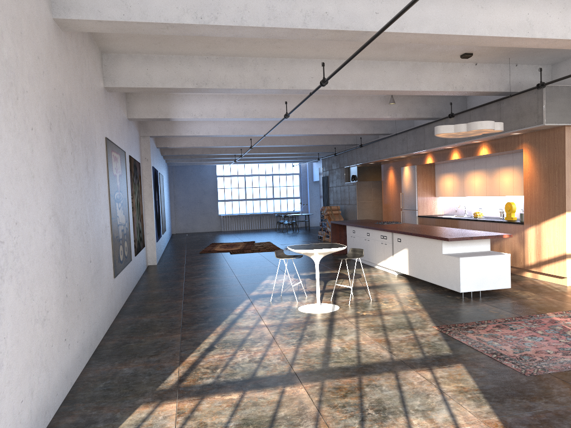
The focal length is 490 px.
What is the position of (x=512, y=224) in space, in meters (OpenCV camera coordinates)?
(4.05, 0.00, 9.71)

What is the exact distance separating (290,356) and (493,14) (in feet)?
14.8

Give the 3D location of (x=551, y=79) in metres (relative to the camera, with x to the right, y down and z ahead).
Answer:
(4.58, -2.71, 9.22)

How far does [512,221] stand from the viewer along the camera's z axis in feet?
32.2

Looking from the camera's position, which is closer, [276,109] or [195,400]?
[195,400]

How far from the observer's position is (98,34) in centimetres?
660

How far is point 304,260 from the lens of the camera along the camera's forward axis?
517 inches

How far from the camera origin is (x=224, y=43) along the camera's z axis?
23.5ft

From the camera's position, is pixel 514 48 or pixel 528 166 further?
pixel 528 166

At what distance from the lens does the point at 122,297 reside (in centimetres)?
828

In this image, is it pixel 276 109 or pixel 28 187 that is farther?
pixel 276 109

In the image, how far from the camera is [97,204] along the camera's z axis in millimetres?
6405

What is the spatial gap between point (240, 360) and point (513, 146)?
705cm

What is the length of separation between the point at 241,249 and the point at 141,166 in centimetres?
467

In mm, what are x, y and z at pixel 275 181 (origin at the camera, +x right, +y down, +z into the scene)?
(-1706, -2403, 27326)

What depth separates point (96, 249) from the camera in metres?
6.18

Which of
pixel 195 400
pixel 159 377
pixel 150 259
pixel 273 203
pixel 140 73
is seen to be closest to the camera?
pixel 195 400

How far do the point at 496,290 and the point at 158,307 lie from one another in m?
5.60

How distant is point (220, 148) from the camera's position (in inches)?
755

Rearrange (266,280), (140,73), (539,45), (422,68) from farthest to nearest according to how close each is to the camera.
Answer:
(266,280)
(422,68)
(140,73)
(539,45)

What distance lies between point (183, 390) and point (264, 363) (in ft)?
3.05

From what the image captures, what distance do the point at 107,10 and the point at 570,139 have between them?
7247mm

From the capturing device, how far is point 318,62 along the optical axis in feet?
26.9
